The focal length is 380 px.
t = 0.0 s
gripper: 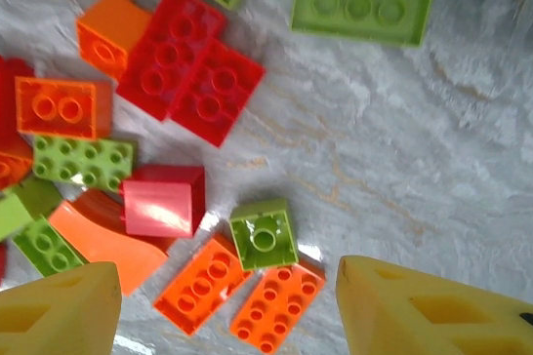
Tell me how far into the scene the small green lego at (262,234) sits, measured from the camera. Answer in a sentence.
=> It's about 21.4 cm away.
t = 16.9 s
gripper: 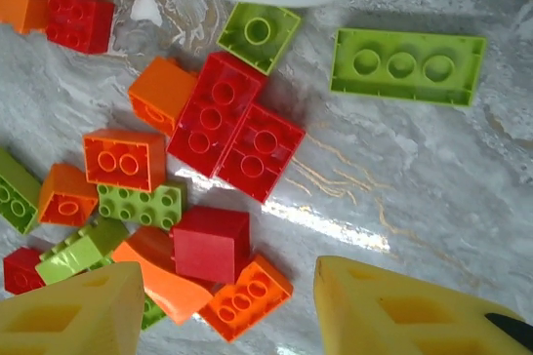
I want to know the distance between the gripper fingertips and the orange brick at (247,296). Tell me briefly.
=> Approximately 16.5 cm.
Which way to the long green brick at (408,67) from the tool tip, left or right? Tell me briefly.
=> Right, as far as I can tell.
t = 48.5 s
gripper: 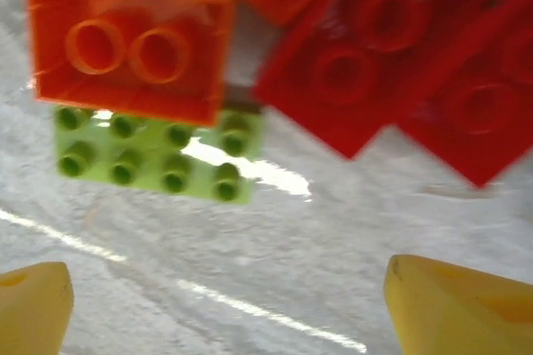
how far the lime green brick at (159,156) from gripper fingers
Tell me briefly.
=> Roughly 4.1 cm.
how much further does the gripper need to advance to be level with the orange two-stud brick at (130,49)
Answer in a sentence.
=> I'd say 2.4 cm.
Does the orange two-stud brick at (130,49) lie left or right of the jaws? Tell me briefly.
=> Left, that's it.
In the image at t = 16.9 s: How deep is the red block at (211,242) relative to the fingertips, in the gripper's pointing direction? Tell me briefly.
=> Approx. 10.1 cm.
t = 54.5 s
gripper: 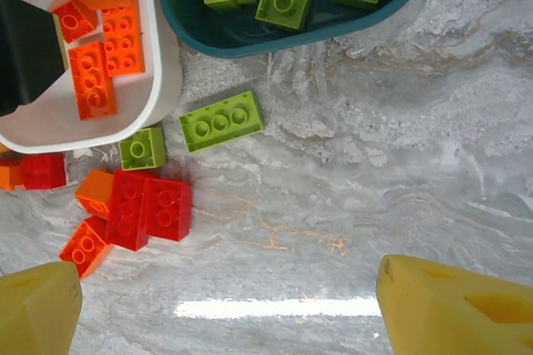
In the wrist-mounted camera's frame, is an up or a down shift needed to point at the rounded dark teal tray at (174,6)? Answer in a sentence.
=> Move the hand up.
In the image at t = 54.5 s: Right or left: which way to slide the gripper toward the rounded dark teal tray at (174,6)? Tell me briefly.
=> Left, as far as I can tell.
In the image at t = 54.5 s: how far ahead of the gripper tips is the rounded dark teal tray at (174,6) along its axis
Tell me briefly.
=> Close to 19.0 cm.
